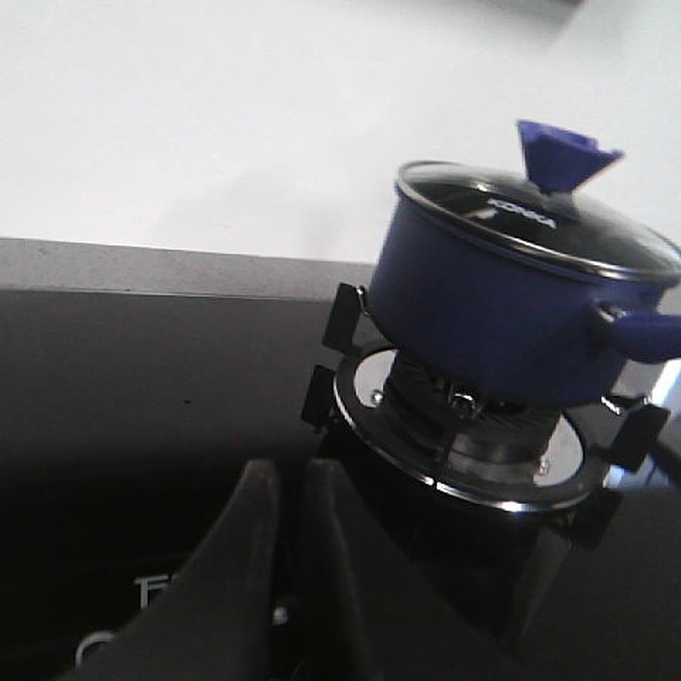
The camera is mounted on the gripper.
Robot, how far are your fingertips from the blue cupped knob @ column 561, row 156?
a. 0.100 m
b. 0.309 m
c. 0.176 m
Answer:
b
